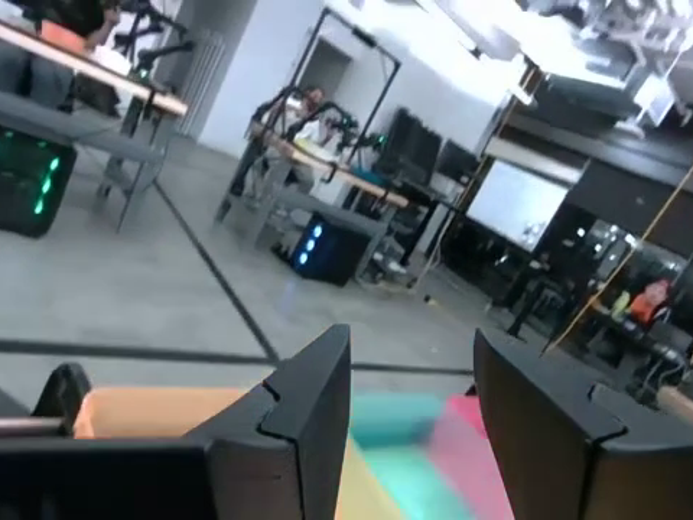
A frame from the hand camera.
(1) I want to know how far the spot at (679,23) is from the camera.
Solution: 323.2 cm
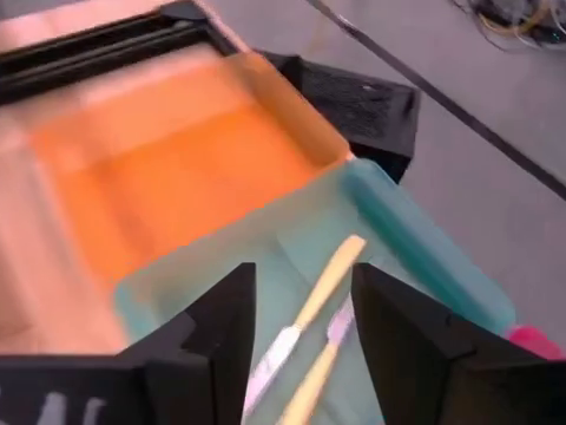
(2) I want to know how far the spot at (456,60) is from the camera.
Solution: 201.1 cm
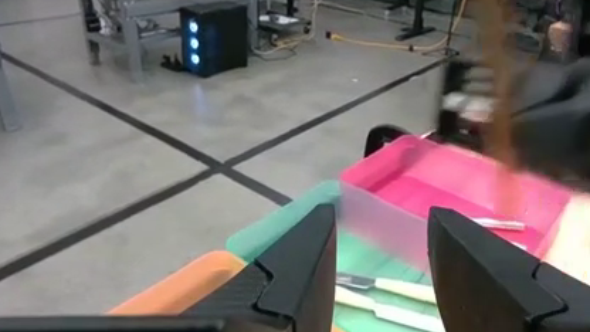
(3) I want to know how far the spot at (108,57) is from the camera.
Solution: 364.4 cm
